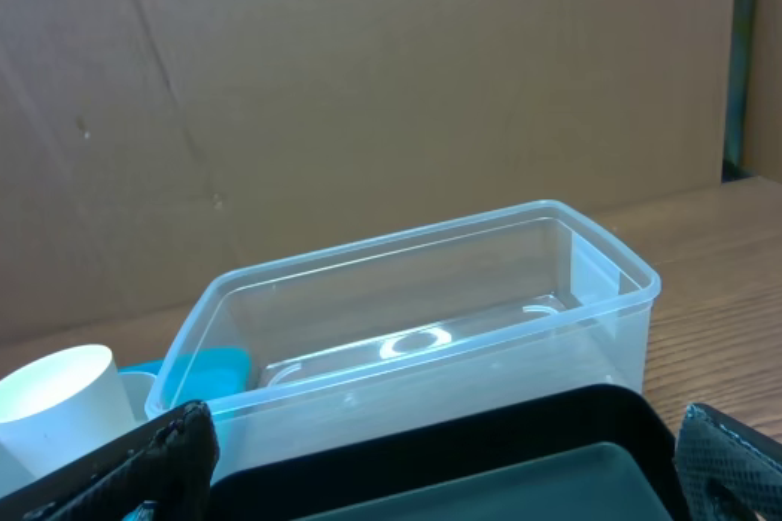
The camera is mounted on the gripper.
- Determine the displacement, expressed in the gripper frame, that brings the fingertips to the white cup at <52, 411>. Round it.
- Using the gripper's own axes, the move from the fingertips to the white cup at <52, 411> is 0.24 meters to the left, 0.14 meters down and 0.15 meters forward.
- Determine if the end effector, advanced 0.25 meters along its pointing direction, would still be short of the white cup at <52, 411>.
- No
